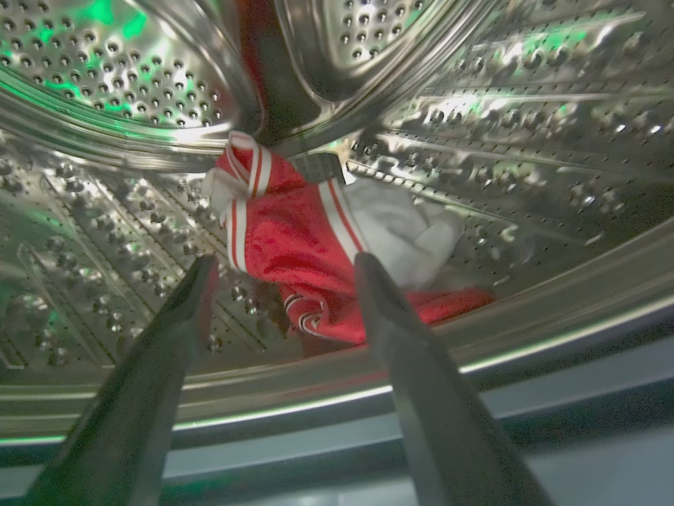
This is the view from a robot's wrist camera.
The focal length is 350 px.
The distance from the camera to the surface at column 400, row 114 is 352 mm.
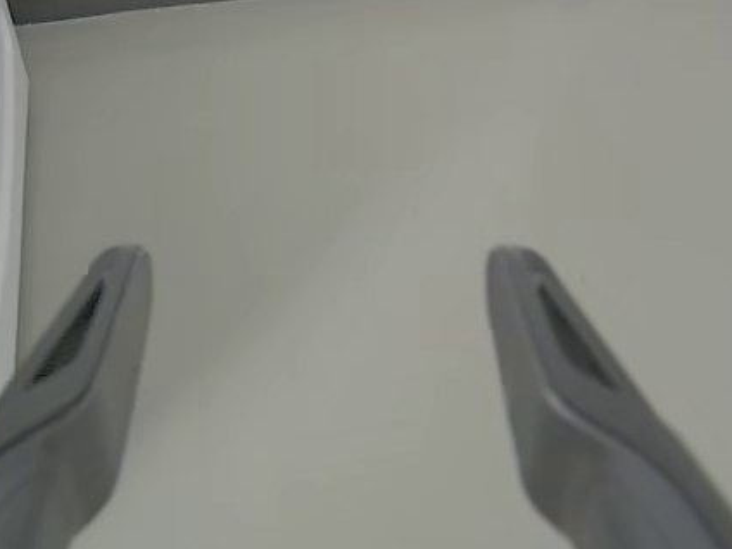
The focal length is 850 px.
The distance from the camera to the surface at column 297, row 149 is 775 mm.
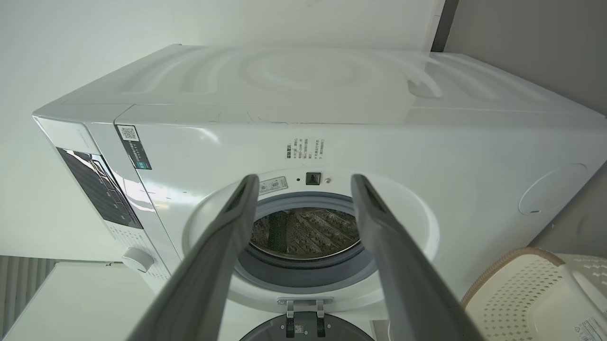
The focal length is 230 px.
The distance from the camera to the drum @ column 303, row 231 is 734 mm.
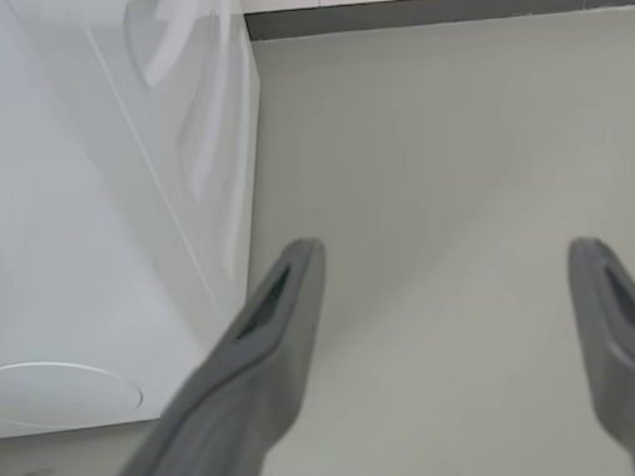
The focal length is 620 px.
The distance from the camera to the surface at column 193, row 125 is 516 mm.
